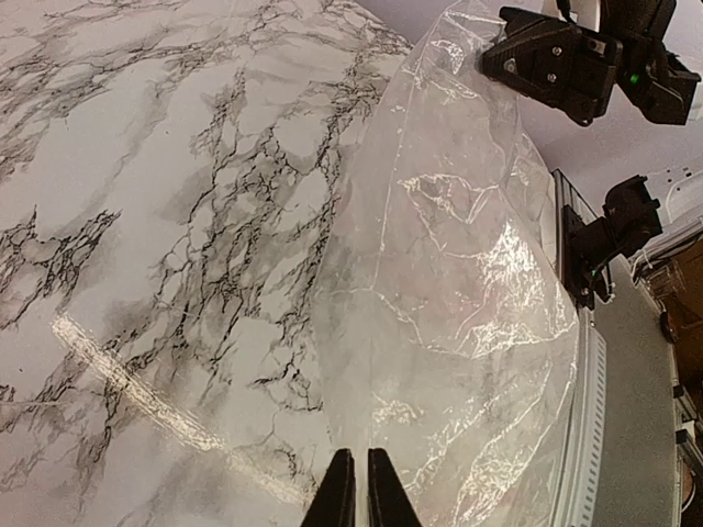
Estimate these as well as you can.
checking depth order, point x=350, y=124 or point x=54, y=443 nearer the camera? point x=54, y=443
Point x=254, y=77 — depth, in inches? Roughly is fine. Digits only. 12
does point x=286, y=419 exceed 5 in in distance from the camera Yep.
Checking: how far is point x=380, y=385 from my camera right now, in inches? Roughly is fine. Digits only. 9
I want to know how far point x=549, y=36 is from the camera. In inches, please. Roughly is fine. Digits only. 8
